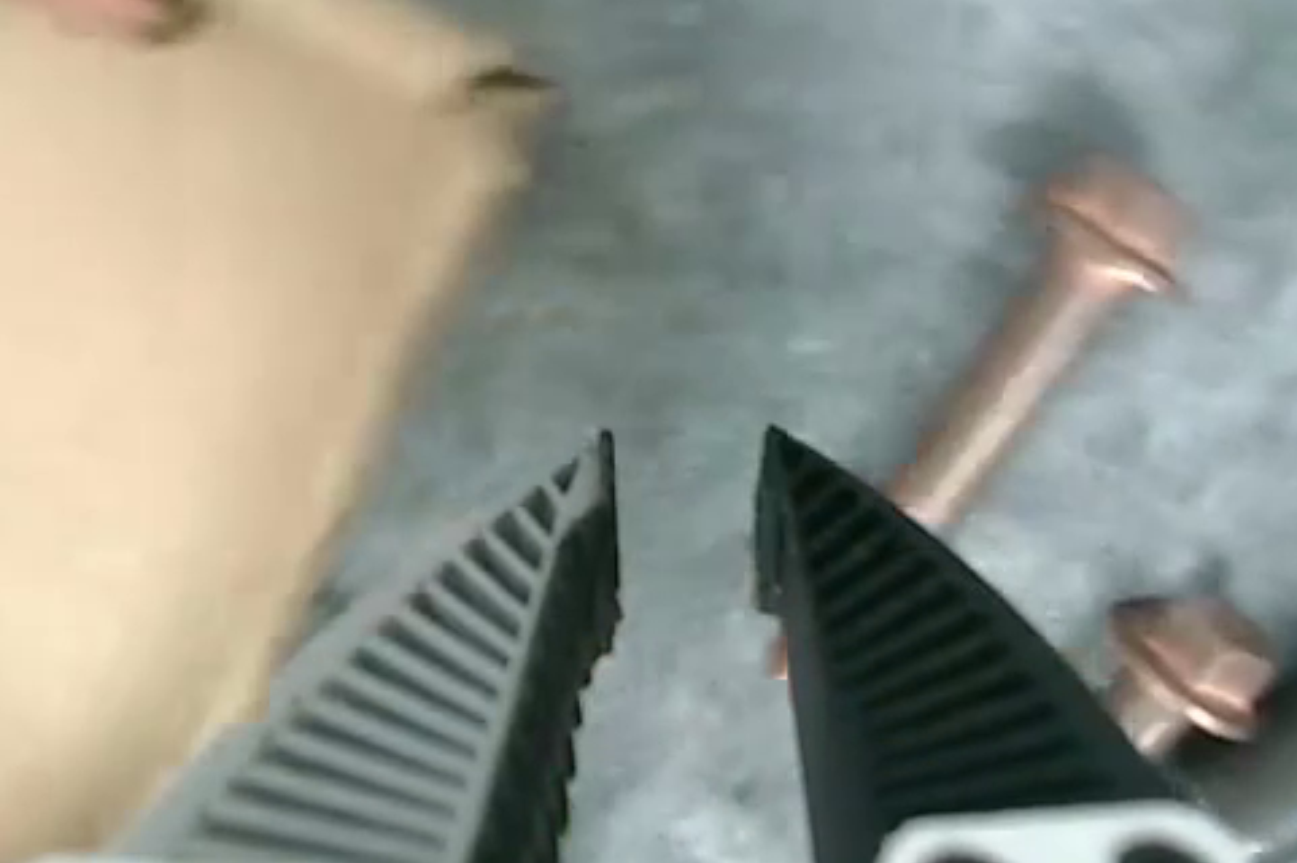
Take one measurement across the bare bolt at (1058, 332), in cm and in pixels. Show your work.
Actual span ~ 4.5 cm
Endpoints: (965, 508), (1142, 175)
Span in pixels = sqrt((1142 - 965)**2 + (508 - 175)**2) = 377 px
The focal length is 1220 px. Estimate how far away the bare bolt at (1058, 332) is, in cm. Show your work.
Depth = focal length * actual span / span in pixels = 1220 * 4.5 / 377 = 14.6 cm
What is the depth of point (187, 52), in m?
0.153
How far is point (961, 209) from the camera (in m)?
0.146
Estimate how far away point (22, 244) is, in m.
0.160
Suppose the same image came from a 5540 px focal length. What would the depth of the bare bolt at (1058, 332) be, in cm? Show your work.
Depth = focal length * actual span / span in pixels = 5540 * 4.5 / 377 = 66.1 cm
